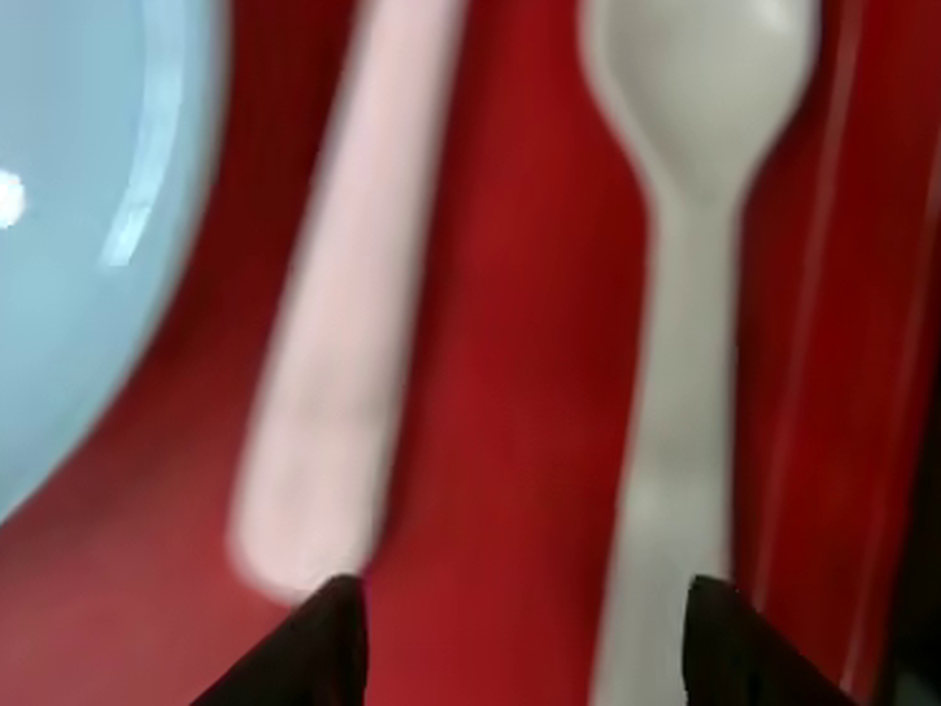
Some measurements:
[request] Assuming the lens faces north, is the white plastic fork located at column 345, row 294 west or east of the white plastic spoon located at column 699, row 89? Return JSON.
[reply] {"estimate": "west"}
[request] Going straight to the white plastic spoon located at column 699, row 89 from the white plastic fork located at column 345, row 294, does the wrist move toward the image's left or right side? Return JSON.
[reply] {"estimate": "right"}
